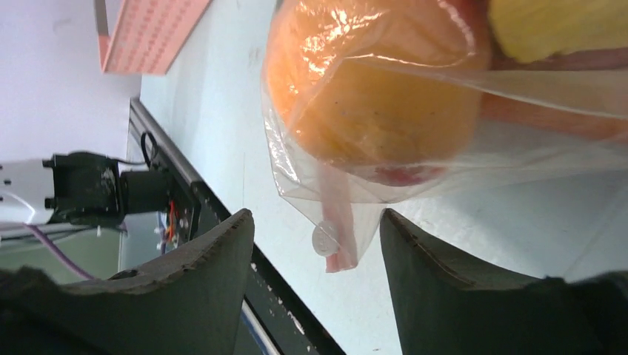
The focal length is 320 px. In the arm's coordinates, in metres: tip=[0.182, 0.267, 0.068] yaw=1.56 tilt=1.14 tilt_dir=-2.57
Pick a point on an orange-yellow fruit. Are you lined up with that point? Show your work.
Orange-yellow fruit: pixel (380, 117)
Where the gripper would land, going straight down: (397, 205)
Gap right in the picture ≈ 0.056 m (as if seen from straight overhead; perspective puts the point's pixel left of the landing spot)
Gap up in the picture ≈ 0.037 m
Picture right, in the arm's axes = (cos(yaw), sin(yaw)) = (cos(1.56), sin(1.56)) = (0.011, 1.000)
Picture up, in the arm's axes = (-sin(yaw), cos(yaw)) = (-1.000, 0.011)
Move = gap right · picture right + gap up · picture up = 0.056 · (0.011, 1.000) + 0.037 · (-1.000, 0.011) = (-0.036, 0.056) m
Goal = tip + move = (0.182, 0.267) + (-0.036, 0.056) = (0.146, 0.323) m
Distance to move = √((-0.036)² + 0.056²) = 0.067 m
Lined up (within 0.02 m)? 0.067 ≥ 0.02, so no
